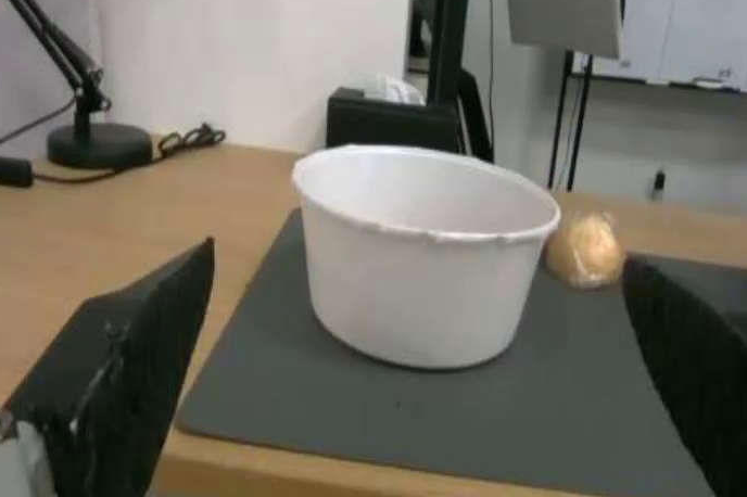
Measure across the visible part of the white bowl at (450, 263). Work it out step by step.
Physical size: about 17.9 cm
Edge pixels: (305, 240), (532, 276)
Size in the image = sqrt((532 - 305)^2 + (276 - 240)^2) = 230 px
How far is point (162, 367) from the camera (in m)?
0.100
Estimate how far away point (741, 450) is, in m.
0.087
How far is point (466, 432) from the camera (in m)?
0.354
